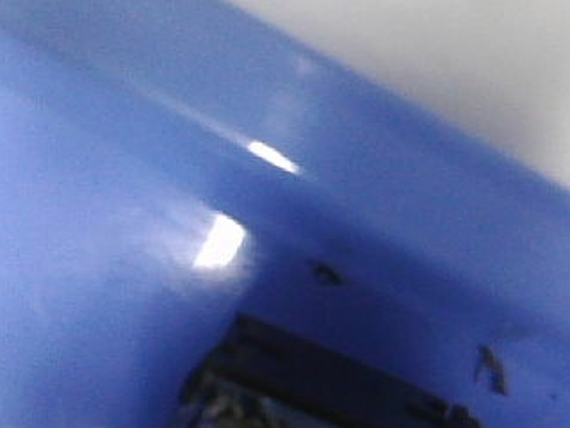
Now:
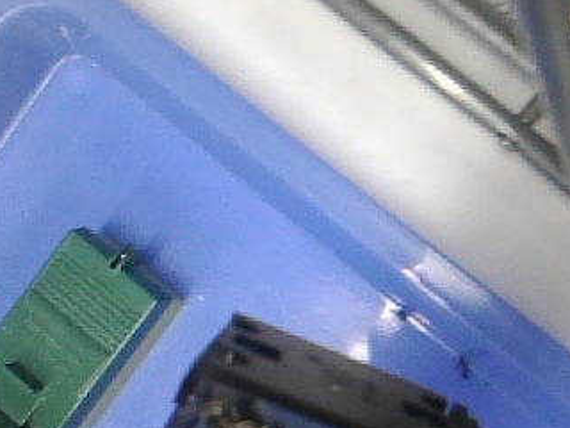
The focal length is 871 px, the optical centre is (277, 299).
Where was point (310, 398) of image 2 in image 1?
moved
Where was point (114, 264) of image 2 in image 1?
out of view
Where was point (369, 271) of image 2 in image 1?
[232, 177]
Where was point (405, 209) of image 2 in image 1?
[288, 7]
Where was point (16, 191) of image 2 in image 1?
out of view
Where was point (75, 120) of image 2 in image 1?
out of view
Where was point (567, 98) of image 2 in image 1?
out of view
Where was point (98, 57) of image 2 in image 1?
out of view
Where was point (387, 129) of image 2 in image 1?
out of view
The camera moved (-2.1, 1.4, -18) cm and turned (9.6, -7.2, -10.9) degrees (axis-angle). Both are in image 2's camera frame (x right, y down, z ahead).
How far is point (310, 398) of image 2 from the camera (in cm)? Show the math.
Same point in image 1: it moved, so can't triangulate
Depth by eye ≈ 10.9 cm
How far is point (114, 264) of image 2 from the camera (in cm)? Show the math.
Same point in image 1: out of view, so can't triangulate
Depth by eye ≈ 31.0 cm
